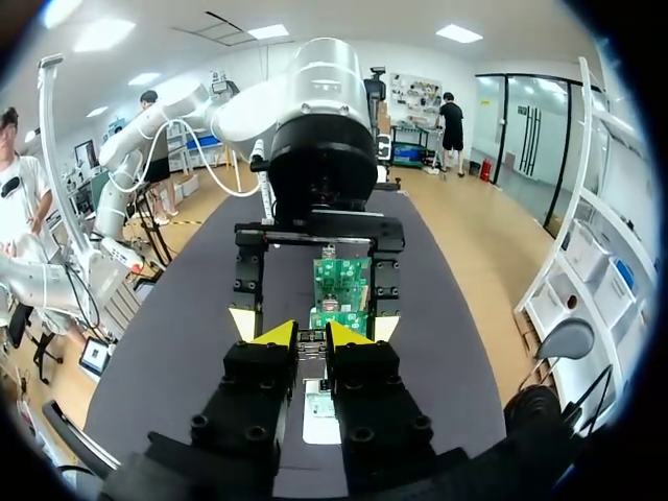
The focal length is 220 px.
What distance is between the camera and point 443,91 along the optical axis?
9.936 feet

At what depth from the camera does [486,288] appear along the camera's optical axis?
125.8 centimetres

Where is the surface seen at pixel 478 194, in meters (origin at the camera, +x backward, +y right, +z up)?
(-2.629, 2.374, 0.737)

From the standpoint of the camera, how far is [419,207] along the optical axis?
2.295 meters

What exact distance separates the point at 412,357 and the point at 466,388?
0.106m

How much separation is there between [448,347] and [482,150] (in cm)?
478.5

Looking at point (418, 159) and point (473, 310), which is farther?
point (418, 159)

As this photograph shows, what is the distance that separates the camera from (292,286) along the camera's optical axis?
16.48 inches

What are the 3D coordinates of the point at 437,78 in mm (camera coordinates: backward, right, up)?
(-2892, 2264, 3180)

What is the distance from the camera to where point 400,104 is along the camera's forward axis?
10.971 ft

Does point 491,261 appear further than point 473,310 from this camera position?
Yes

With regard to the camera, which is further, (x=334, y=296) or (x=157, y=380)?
(x=157, y=380)

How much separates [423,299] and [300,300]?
0.753 feet

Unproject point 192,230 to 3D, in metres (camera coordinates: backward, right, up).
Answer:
(-2.103, -1.380, 0.147)

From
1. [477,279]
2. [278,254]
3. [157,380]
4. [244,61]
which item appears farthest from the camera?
[244,61]

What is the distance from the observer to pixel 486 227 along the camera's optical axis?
75.53 inches

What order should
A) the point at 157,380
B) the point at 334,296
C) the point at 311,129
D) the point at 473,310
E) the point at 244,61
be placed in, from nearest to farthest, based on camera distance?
the point at 311,129 → the point at 334,296 → the point at 157,380 → the point at 473,310 → the point at 244,61

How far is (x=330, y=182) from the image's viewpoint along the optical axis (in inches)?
5.16

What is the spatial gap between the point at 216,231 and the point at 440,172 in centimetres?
377.2

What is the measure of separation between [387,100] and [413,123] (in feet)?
2.213

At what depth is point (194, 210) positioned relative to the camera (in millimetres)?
2504

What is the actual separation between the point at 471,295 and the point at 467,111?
4131 mm

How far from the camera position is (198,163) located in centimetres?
393.8
